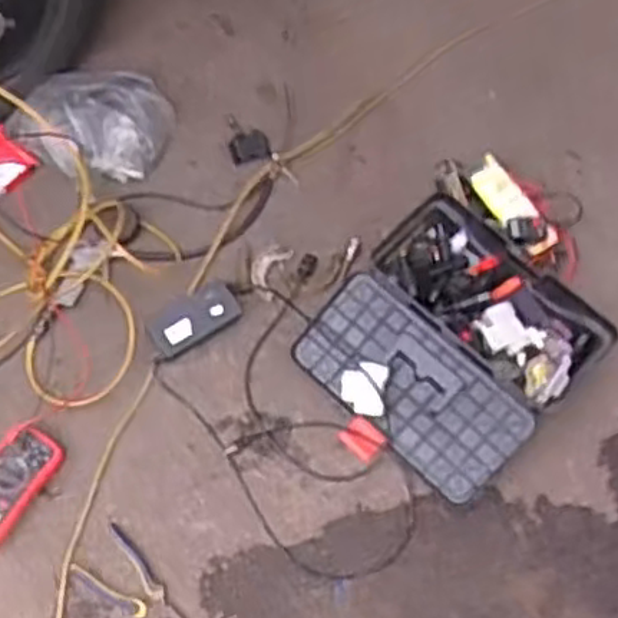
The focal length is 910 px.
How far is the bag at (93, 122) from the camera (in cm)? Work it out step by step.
Endpoints: (7, 118), (171, 135)
Actual span ≈ 27.9 cm
Apparent span = √((171 - 7)² + (135 - 118)²) = 165 px
Depth = focal length × actual span / apparent span = 910 × 27.9 / 165 = 153.9 cm
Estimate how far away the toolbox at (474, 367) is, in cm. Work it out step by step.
Endpoints: (554, 276), (396, 453)
Actual span ≈ 35.8 cm
Apparent span = √((554 - 396)² + (453 - 276)²) = 237 px
Depth = focal length × actual span / apparent span = 910 × 35.8 / 237 = 137.5 cm
